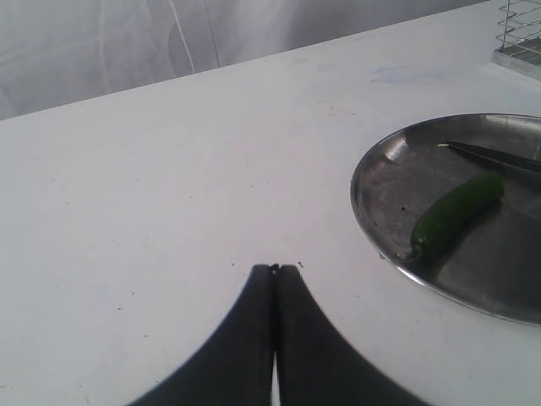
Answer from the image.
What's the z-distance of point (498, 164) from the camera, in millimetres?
From the viewpoint of this photo, point (498, 164) is 380 millimeters away.
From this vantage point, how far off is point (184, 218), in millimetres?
Measured from the camera, point (184, 218) is 394 millimeters away.
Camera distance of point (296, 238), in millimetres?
From the lens, point (296, 238) is about 347 millimeters away.
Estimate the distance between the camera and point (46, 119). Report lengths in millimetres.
Seen from the camera, point (46, 119) lies at a depth of 656 millimeters.
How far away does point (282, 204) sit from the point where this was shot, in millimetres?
The camera sees point (282, 204) at a depth of 391 millimeters.
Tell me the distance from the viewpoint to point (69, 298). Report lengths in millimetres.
As far as I can tell, point (69, 298) is 329 millimeters from the camera.
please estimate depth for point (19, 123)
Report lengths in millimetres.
The distance between the camera and point (19, 123) comes out to 660 millimeters.
